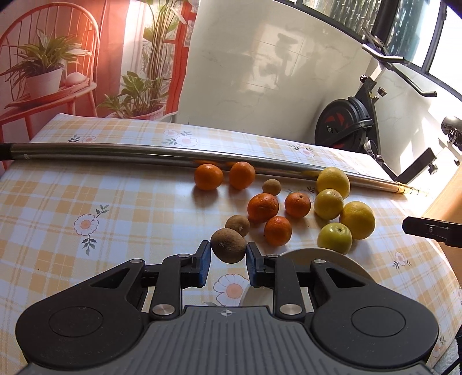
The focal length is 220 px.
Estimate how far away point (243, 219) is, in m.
0.240
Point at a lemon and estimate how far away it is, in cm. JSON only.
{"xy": [357, 215], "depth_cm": 26.7}
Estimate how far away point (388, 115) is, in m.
1.059
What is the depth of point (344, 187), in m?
0.318
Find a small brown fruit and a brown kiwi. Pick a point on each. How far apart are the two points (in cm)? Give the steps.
Small brown fruit: pixel (271, 186), depth ≈ 30.9 cm
Brown kiwi: pixel (228, 244), depth ≈ 14.4 cm
Gap in the image plane ≈ 7.9 cm
Depth gap = 30.9 - 14.4 = 16.5 cm
Straight-line distance = √(gap in the image plane² + depth gap²) = √(7.9² + 16.5²) = 18.3 cm
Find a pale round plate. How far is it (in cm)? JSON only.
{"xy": [252, 296], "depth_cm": 18.4}
